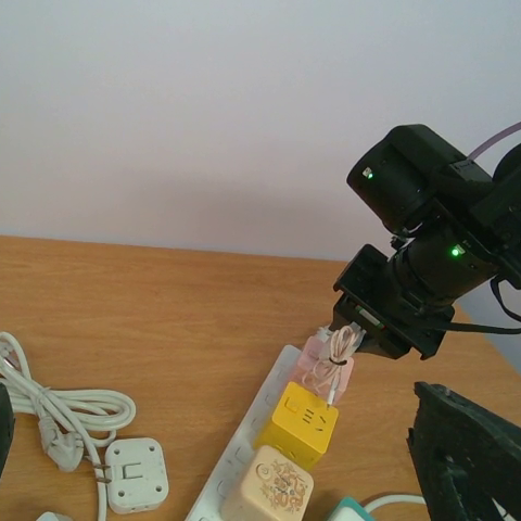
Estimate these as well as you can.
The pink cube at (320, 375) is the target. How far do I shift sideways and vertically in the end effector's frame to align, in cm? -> It's 12.0 cm right and 24.6 cm down in the gripper's frame.
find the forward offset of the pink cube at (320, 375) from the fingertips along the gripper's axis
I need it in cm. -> Close to 29.2 cm.
